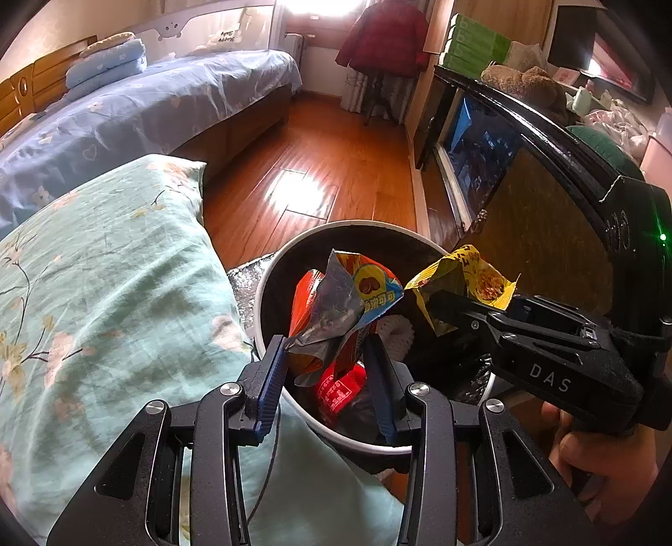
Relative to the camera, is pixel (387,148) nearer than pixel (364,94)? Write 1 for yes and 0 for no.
1
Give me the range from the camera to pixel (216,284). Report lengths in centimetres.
17.0 cm
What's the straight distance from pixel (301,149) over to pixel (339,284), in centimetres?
137.5 cm
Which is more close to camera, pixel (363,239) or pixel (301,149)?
Pixel (363,239)
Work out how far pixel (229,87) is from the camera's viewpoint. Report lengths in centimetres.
72.9 cm
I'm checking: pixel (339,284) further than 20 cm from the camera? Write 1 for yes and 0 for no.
0
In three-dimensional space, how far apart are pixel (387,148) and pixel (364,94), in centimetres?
74.9 cm
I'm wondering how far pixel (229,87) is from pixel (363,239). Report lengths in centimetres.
90.4 cm
